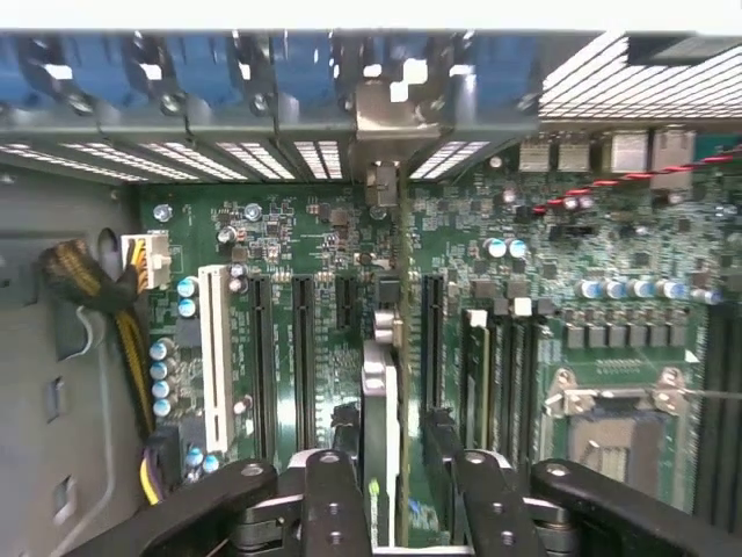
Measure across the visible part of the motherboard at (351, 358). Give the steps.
Actual size: about 27.3 cm
Edges: (153, 380), (706, 320)
Size in the image = sqrt((706 - 153)^2 + (380 - 320)^2) = 556 px
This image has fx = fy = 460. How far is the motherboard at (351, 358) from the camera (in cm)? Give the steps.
Distance from the camera = focal length * actual size / size in the image = 460 * 27.3 / 556 = 22.6 cm
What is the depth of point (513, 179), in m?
0.215
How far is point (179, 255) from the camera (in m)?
0.214
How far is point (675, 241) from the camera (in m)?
0.222
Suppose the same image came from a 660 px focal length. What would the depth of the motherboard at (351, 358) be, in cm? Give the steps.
Distance from the camera = focal length * actual size / size in the image = 660 * 27.3 / 556 = 32.4 cm
